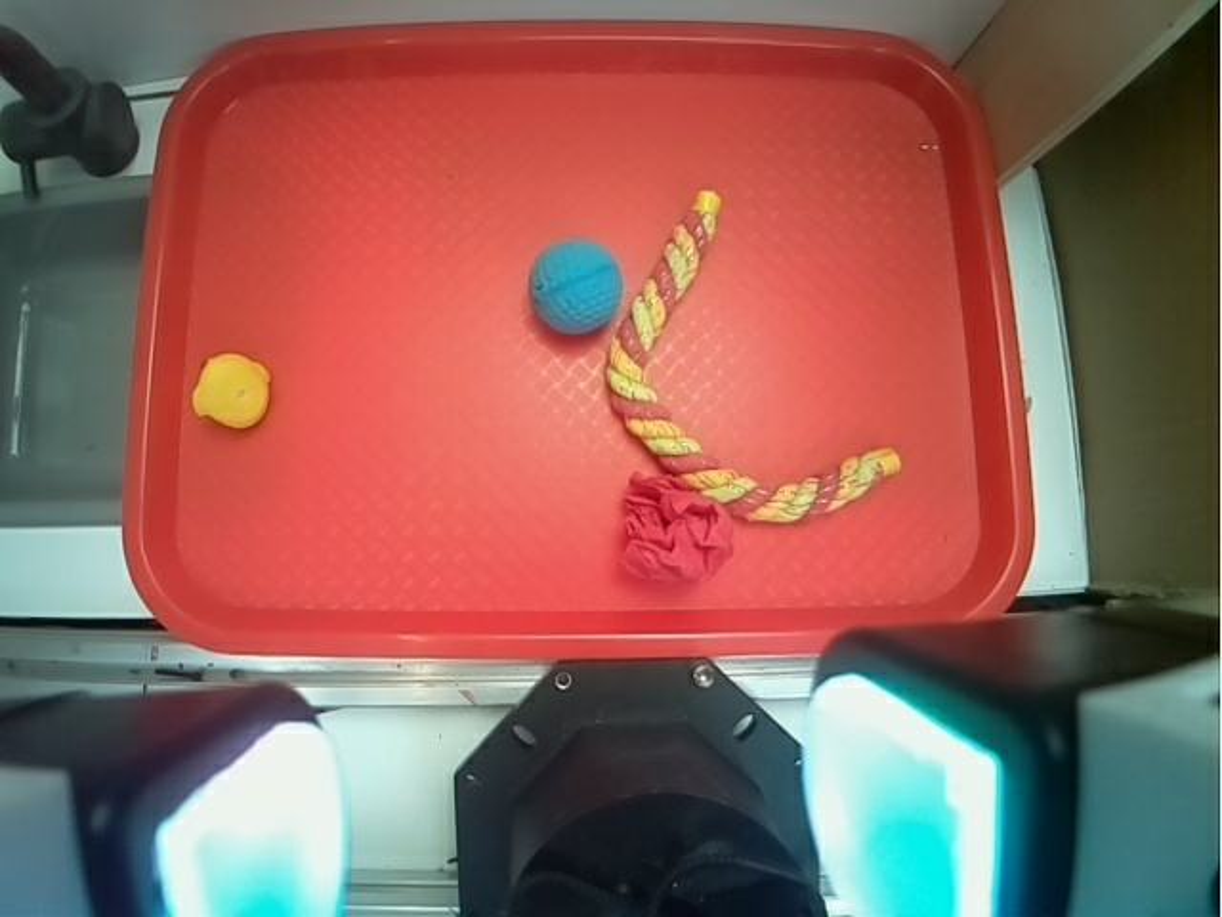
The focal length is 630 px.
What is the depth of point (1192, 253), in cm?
23.2
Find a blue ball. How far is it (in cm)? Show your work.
Location: (575, 287)
Endpoints: (576, 239), (576, 335)
Apparent size = 335 − 239 = 96 px
Physical size ≈ 3.9 cm
Depth = focal length × physical size / apparent size = 630 × 3.9 / 96 = 25.6 cm
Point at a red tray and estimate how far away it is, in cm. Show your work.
Location: (384, 153)
Endpoints: (138, 342), (1014, 342)
Apparent size = 1014 − 138 = 876 px
Physical size ≈ 39.8 cm
Depth = focal length × physical size / apparent size = 630 × 39.8 / 876 = 28.6 cm
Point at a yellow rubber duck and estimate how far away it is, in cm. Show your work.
Location: (231, 392)
Endpoints: (221, 425), (247, 357)
Apparent size = √((247 − 221)² + (425 − 357)²) = 73 px
Physical size ≈ 3.2 cm
Depth = focal length × physical size / apparent size = 630 × 3.2 / 73 = 27.6 cm
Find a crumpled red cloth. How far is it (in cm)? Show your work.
Location: (673, 528)
Endpoints: (623, 528), (732, 528)
Apparent size = 732 − 623 = 109 px
Physical size ≈ 4.4 cm
Depth = focal length × physical size / apparent size = 630 × 4.4 / 109 = 25.4 cm
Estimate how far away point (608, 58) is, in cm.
29.9
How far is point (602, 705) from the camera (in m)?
0.255
